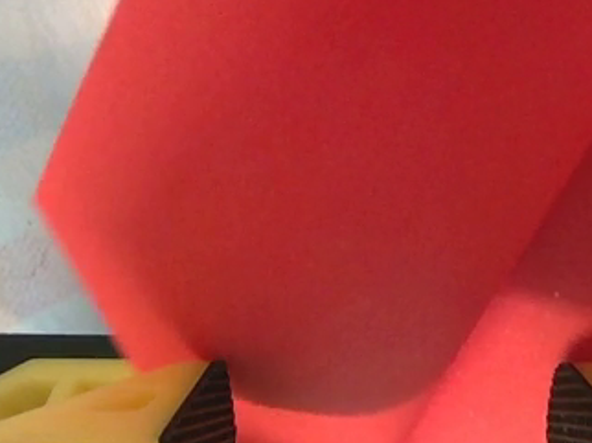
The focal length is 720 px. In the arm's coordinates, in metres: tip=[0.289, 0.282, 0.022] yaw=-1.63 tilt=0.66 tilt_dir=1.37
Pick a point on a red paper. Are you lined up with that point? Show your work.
Red paper: at (502, 11)
Spot straight below the gripper: (394, 396)
Gap right in the image ≈ 0.011 m
Gap up in the image ≈ 0.051 m
Image right, in the arm's axes = (cos(yaw), sin(yaw)) = (cos(-1.63), sin(-1.63)) = (-0.059, -0.998)
Image up, in the arm's axes = (-sin(yaw), cos(yaw)) = (0.998, -0.059)
Move = gap right * image right + gap up * image up = 0.011 * (-0.059, -0.998) + 0.051 * (0.998, -0.059) = (0.050, -0.014) m
Goal = tip + move = (0.289, 0.282) + (0.050, -0.014) = (0.339, 0.268) m
Length of the move = sqrt(0.050^2 + (-0.014)^2) = 0.052 m
Lined up (within 0.02 m)? 0.052 >= 0.02, so no
